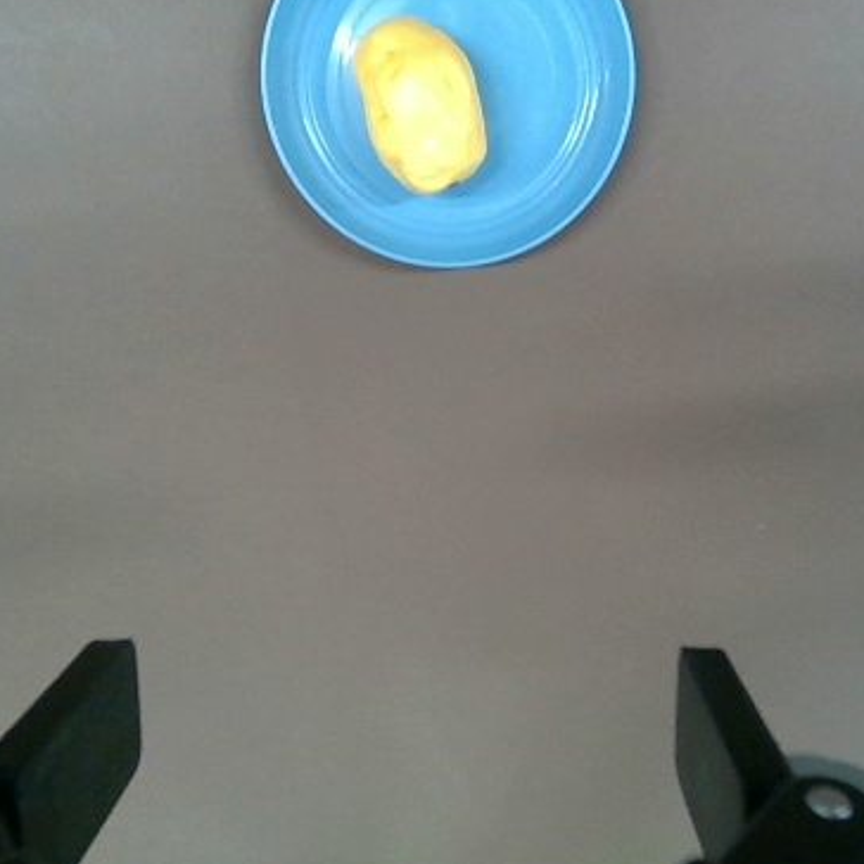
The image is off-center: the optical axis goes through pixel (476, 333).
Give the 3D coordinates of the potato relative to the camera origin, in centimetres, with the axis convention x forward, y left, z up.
(46.2, 2.8, 11.3)
